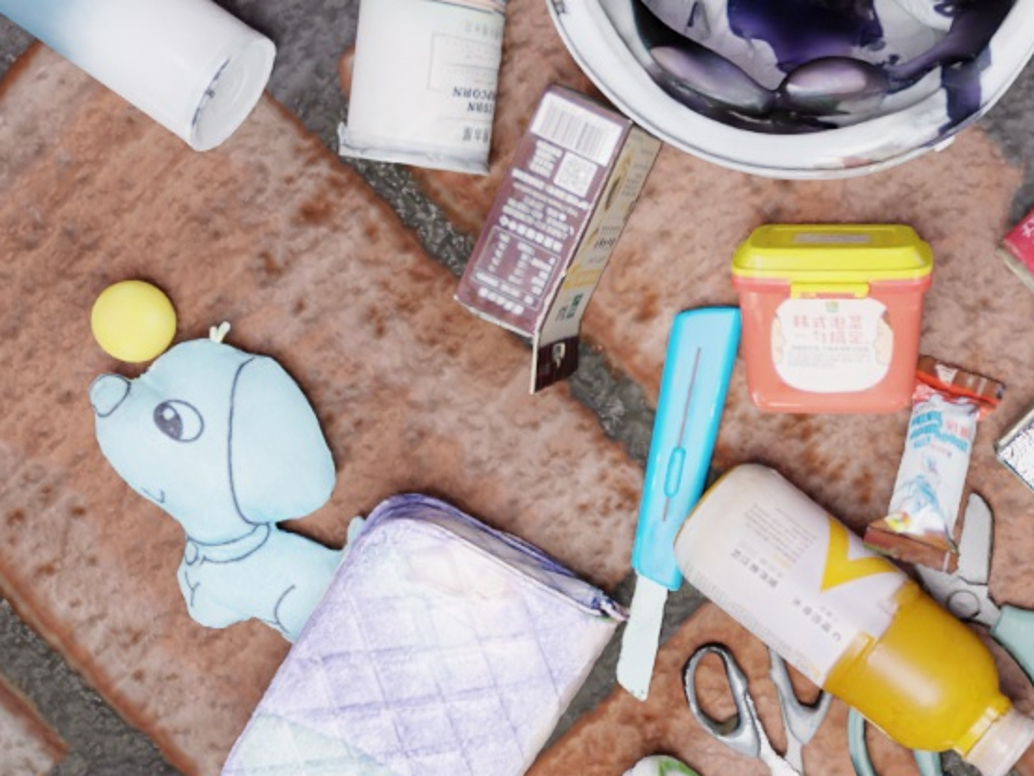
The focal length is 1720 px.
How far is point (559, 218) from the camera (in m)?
0.76
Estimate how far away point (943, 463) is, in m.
0.80
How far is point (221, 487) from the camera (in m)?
0.83
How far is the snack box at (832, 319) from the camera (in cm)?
79.8
